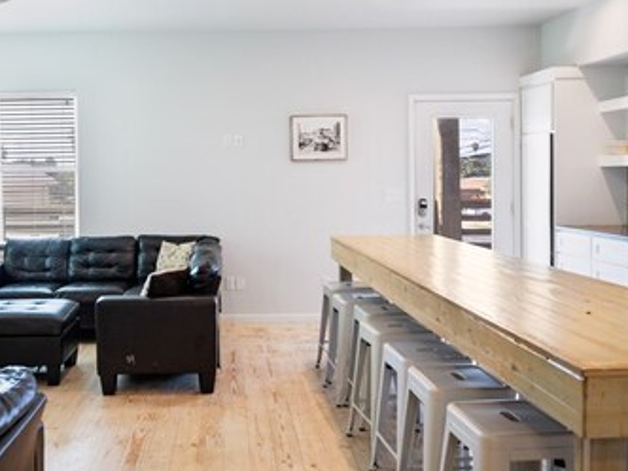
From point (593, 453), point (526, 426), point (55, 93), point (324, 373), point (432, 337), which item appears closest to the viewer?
point (593, 453)

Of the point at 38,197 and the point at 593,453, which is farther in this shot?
the point at 38,197

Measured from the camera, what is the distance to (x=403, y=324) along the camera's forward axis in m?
3.13

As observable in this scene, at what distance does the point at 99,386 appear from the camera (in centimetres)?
389

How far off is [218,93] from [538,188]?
2955mm

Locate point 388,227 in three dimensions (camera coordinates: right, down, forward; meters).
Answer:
(0.67, -0.09, 5.88)

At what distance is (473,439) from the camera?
1.90 metres

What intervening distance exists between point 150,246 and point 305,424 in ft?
7.73

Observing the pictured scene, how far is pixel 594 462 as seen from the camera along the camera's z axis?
155cm

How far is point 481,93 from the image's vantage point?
584 centimetres

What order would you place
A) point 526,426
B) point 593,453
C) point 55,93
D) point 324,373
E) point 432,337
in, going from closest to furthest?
point 593,453 → point 526,426 → point 432,337 → point 324,373 → point 55,93

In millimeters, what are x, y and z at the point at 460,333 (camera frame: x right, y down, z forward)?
(470, 317, 2148)

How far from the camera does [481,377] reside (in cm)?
242

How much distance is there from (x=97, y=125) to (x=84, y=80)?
45 cm

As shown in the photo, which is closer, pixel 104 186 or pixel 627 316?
pixel 627 316

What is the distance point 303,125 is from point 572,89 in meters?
2.25

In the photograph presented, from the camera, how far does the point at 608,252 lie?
478cm

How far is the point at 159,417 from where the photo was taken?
3472 mm

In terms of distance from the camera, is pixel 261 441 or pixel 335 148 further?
pixel 335 148

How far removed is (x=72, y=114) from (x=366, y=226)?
2988 millimetres

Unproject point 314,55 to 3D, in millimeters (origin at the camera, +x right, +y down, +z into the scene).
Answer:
(-2, -1710, 5607)

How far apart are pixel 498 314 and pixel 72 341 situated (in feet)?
10.4

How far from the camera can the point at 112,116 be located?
5.36m
